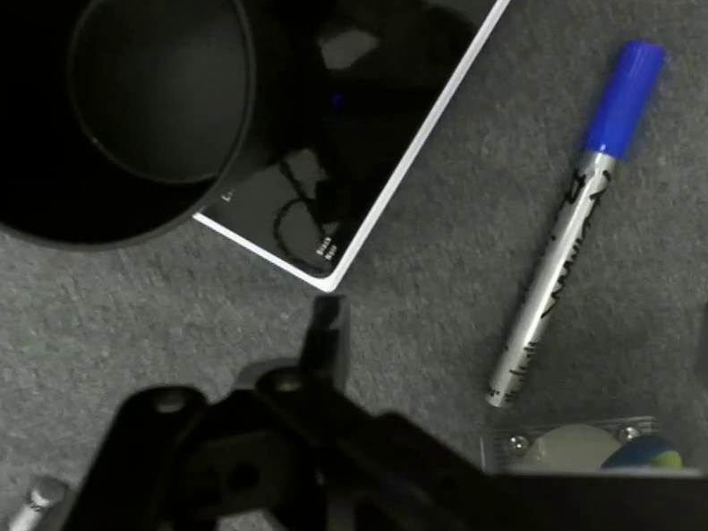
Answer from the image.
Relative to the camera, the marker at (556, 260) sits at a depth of 10.6 inches.
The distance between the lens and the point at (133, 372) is 12.0 inches.
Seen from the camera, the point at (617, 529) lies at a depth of 3.2 inches.
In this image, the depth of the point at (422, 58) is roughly 9.9 inches.
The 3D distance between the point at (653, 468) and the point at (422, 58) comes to 7.8 inches.
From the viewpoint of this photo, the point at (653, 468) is 10.8 inches away.
